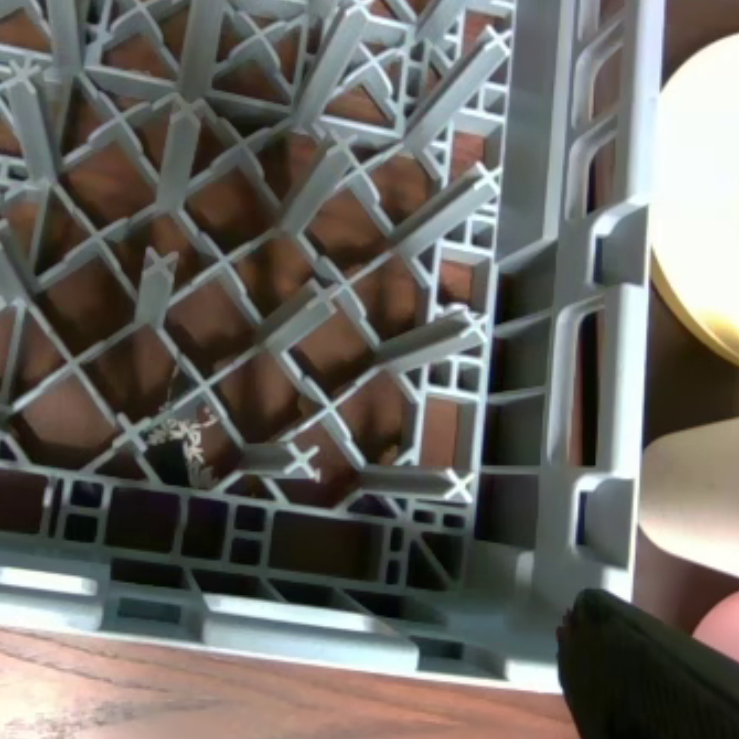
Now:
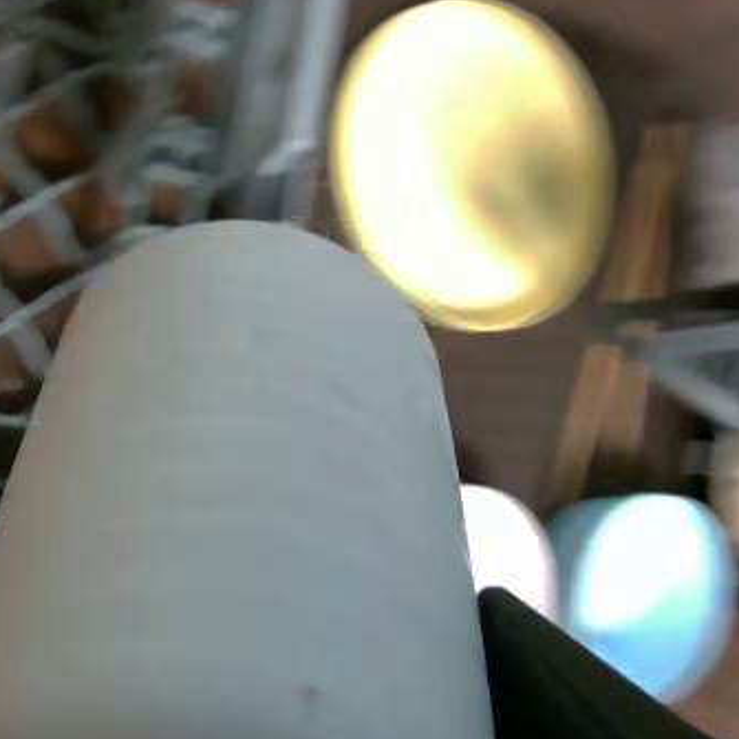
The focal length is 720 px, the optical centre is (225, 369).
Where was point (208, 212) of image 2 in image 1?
[506, 285]
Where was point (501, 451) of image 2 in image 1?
out of view
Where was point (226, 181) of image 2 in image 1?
[532, 250]
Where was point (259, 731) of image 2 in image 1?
out of view
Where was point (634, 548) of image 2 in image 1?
out of view
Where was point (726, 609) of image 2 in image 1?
out of view
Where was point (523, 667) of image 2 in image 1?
on the gripper
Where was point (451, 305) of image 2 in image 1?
out of view
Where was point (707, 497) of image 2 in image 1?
out of view
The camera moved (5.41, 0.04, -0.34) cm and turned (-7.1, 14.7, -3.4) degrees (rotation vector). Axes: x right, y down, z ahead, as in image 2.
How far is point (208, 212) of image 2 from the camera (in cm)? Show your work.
Match in image 1: (506, 285)
Lens distortion: small
Without the rotation = (506, 285) rotated by (7.1, -14.7, 3.4) degrees = (319, 212)
Disparity in x = 319 - 208 = 111 px
Pixels from centre = 319 - 225 = 94 px
Depth = (focal length × move right - pixels from centre × move ahead) / disparity = (720 × 5.41 - 94 × (-0.34)) / 111 = (3895.2 - (-31.96)) / 111 = 3927.16 / 111 = 35.4 cm
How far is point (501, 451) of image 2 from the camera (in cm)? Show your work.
Match in image 1: out of view, so can't triangulate
Estimated depth ≈ 43.3 cm
